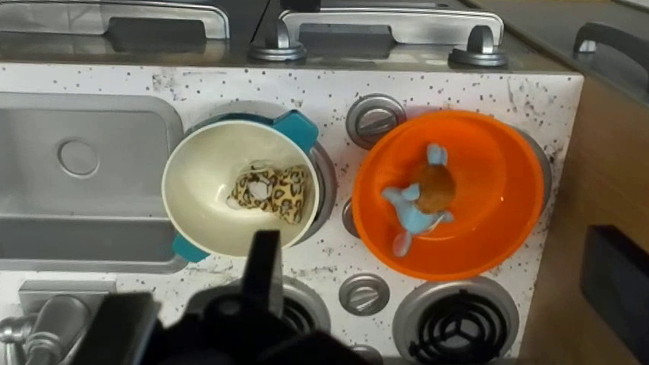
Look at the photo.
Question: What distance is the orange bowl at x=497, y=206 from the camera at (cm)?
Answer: 46.9

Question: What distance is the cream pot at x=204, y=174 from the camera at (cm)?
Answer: 49.1

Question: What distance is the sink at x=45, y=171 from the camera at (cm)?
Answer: 55.2

